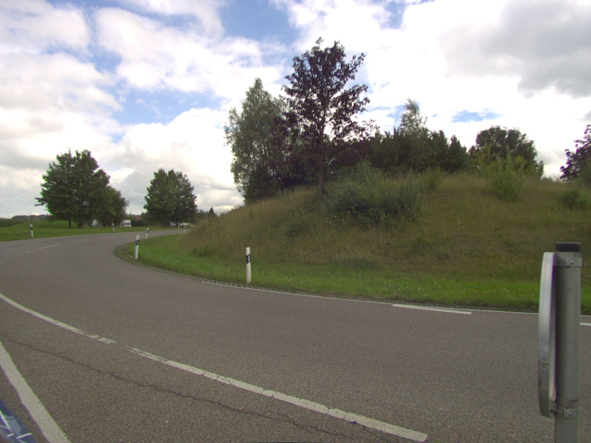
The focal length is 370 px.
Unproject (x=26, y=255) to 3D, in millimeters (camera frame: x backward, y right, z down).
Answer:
(-17380, -12949, 1581)

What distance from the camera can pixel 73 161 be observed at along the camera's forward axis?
49866 millimetres

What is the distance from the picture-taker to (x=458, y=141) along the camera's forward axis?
2880cm

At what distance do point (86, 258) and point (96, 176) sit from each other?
131 feet

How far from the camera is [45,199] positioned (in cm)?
4748

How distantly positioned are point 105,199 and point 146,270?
42882 mm

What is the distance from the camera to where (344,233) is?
15.6 meters

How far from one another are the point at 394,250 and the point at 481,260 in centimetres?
286

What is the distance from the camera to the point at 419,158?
26.2 m

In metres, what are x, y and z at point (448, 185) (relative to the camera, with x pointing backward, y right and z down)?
(-18.82, 7.73, -1.76)

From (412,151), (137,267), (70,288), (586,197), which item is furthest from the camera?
(412,151)

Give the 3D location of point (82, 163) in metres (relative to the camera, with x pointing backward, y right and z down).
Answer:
(-50.67, -29.74, -7.91)

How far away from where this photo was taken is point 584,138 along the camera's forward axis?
90.5 ft

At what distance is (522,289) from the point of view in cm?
981

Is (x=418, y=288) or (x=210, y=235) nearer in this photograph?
(x=418, y=288)

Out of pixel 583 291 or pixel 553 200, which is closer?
pixel 583 291

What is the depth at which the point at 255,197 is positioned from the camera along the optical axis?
95.9ft

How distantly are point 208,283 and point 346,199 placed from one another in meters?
8.20

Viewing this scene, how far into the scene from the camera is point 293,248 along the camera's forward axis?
51.4 ft

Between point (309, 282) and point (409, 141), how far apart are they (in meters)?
19.7

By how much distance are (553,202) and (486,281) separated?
23.8 feet

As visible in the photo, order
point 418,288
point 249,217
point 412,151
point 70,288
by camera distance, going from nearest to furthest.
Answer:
point 70,288, point 418,288, point 249,217, point 412,151

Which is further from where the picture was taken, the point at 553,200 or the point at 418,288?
the point at 553,200
